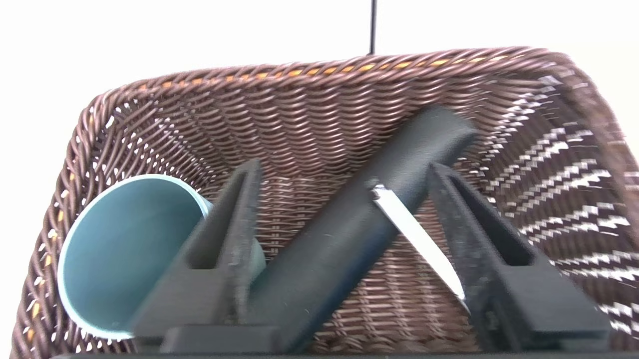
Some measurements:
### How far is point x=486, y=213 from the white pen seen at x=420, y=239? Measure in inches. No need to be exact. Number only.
4

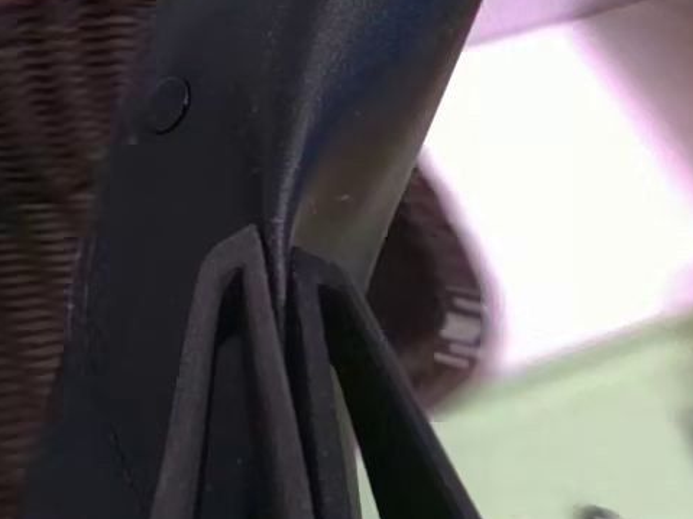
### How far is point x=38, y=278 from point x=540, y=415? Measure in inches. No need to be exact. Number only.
8

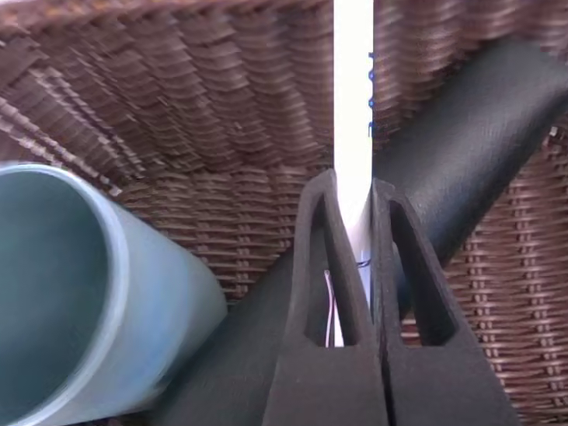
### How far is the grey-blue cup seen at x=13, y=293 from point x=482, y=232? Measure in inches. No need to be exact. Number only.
8

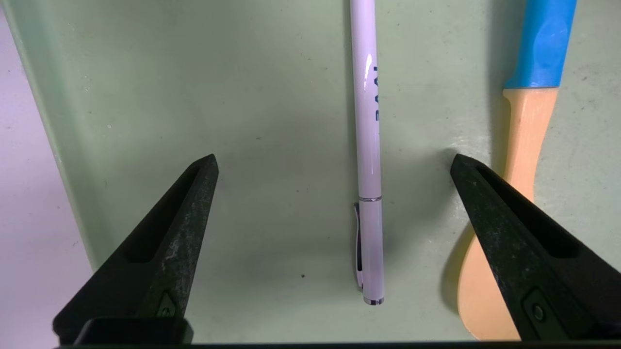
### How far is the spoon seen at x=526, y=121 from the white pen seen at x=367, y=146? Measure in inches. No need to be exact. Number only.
2

